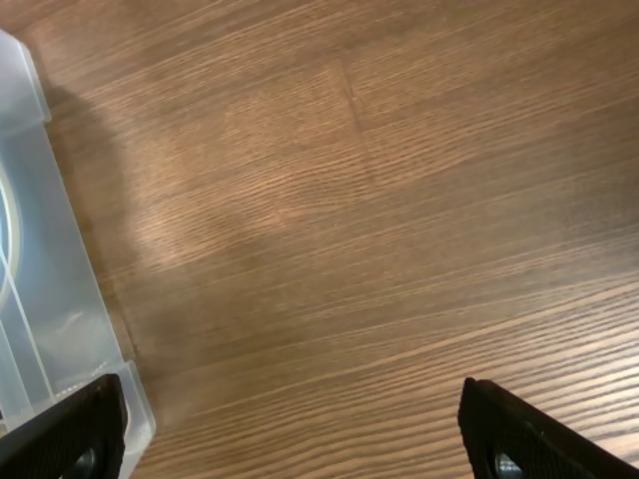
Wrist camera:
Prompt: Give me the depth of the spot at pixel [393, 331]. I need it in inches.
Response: 12.8 inches

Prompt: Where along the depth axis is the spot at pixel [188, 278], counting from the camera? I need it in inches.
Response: 13.2 inches

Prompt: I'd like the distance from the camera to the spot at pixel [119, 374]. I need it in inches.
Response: 13.0 inches

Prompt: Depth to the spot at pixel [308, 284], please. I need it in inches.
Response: 12.9 inches

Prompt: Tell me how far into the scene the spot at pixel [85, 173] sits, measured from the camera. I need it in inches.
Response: 13.2 inches

